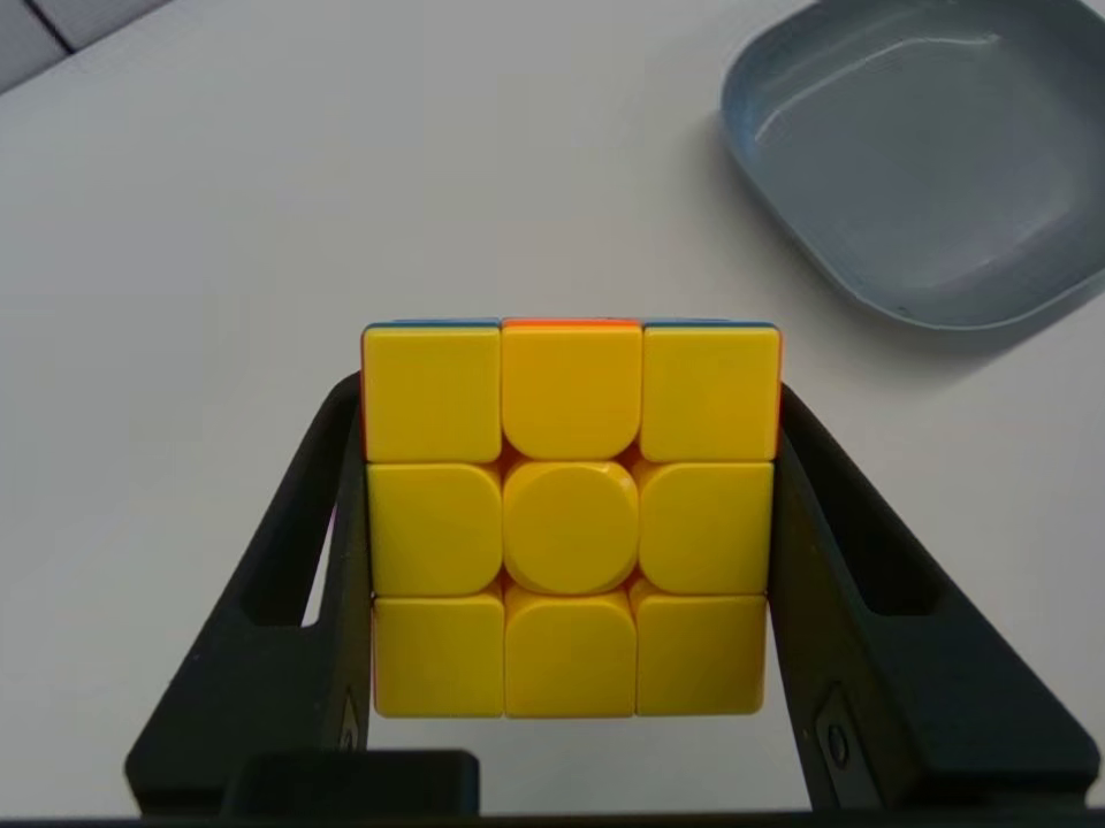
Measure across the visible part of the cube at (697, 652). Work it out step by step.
True span ≈ 1.9 cm
Opposite edges: (697, 597), (697, 714)
Span in pixels = 714 - 597 = 117 px
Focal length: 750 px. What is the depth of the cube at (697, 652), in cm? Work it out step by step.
Depth = focal length × true span / span in pixels = 750 × 1.9 / 117 = 12.2 cm
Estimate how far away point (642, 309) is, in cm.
26.5
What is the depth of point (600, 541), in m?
0.110
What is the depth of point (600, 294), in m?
0.268
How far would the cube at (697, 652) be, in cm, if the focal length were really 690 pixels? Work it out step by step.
Depth = focal length × true span / span in pixels = 690 × 1.9 / 117 = 11.2 cm
